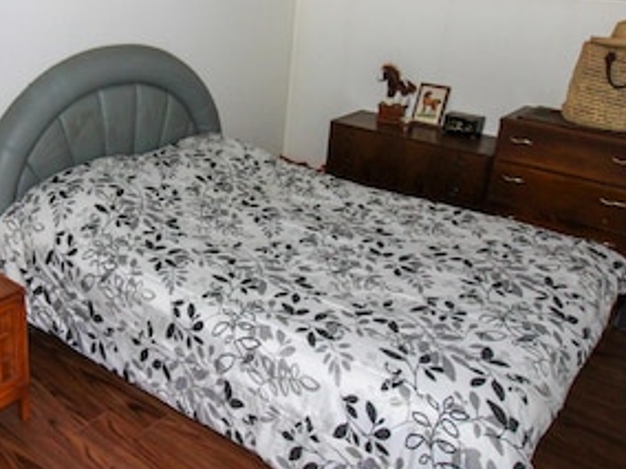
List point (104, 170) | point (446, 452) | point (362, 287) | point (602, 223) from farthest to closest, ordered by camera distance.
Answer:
point (602, 223) > point (104, 170) > point (362, 287) > point (446, 452)

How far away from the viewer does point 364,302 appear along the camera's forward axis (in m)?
2.11

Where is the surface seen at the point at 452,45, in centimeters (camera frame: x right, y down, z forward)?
(75, -107, 368)

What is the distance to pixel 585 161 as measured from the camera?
3167mm

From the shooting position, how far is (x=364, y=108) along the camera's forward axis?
407cm

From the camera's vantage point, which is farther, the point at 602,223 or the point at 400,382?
the point at 602,223

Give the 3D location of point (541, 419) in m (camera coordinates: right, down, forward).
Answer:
(0.57, 0.48, 1.84)

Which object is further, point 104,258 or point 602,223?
point 602,223

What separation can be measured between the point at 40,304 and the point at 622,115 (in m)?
2.67

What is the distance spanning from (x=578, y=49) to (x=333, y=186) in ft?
4.68

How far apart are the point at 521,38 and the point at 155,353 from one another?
2.55 m

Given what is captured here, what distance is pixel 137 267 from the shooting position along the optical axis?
2185 millimetres

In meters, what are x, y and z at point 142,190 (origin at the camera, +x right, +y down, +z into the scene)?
(-0.75, -0.19, 2.63)

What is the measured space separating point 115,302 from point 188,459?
589mm

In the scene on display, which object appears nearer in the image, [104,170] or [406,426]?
[406,426]

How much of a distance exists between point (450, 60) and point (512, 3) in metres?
0.42

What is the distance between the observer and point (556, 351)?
2.04m

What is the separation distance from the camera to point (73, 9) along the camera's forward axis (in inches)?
101

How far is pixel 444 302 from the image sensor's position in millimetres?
2157

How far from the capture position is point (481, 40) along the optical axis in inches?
142

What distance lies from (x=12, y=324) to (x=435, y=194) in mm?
2334

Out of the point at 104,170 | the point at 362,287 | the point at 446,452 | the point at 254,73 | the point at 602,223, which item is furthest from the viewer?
the point at 254,73

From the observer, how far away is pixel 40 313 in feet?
8.20
